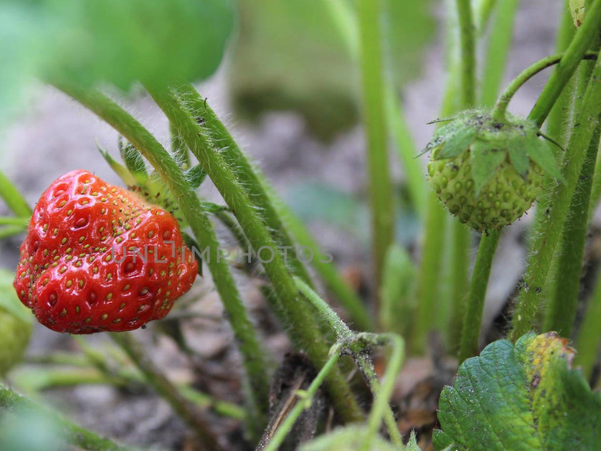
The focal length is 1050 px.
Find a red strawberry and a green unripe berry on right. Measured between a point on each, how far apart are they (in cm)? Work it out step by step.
Red strawberry: pixel (100, 258), depth ≈ 17.4 cm
Green unripe berry on right: pixel (489, 168), depth ≈ 15.6 cm
Offset across the image ≈ 6.1 cm
Depth offset = 17.4 - 15.6 = 1.8 cm
Distance = √(offset across the image² + depth offset²) = √(6.1² + 1.8²) = 6.4 cm
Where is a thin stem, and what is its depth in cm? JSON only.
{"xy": [203, 239], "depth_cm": 17.9}
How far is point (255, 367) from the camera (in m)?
0.204
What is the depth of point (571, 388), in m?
0.157
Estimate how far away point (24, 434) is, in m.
0.135
